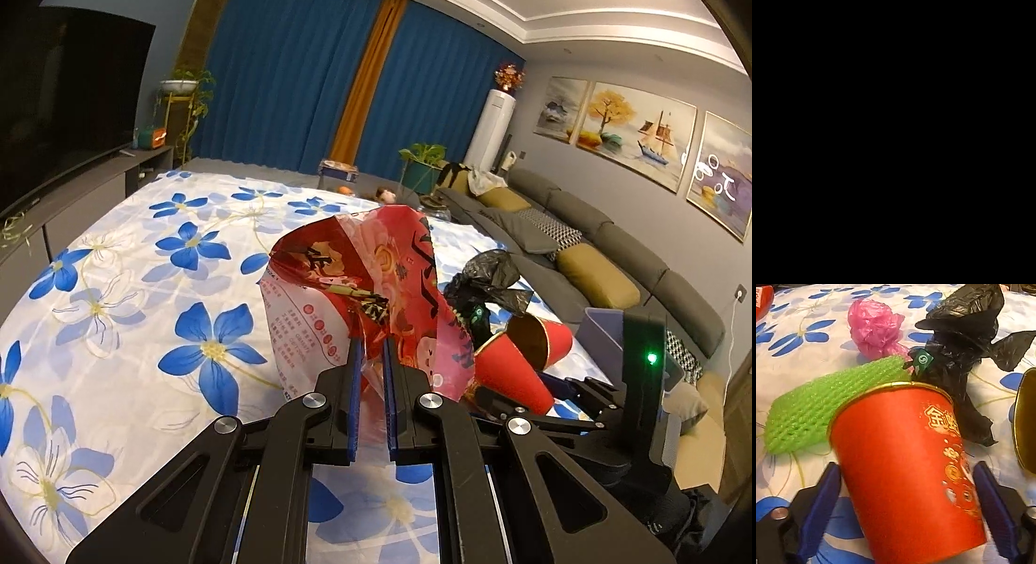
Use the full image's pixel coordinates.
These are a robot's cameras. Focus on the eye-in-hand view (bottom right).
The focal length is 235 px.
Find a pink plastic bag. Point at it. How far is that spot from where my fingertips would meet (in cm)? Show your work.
Where the fingertips would meet: pixel (908, 473), depth ~ 12.9 cm
Pink plastic bag: pixel (876, 328), depth ~ 21.5 cm
Ahead = object depth - fingertip depth = 21.5 - 12.9 = 8.6 cm
Right of the fingertips ~ -3.0 cm
Down from the fingertips ~ -11.4 cm
Straight-line distance = sqrt(ahead**2 + right**2 + down**2) = sqrt(8.6**2 + (-3.0)**2 + (-11.4)**2) = 14.6 cm
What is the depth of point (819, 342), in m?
0.290
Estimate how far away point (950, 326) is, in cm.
16.3
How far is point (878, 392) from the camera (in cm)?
11.5
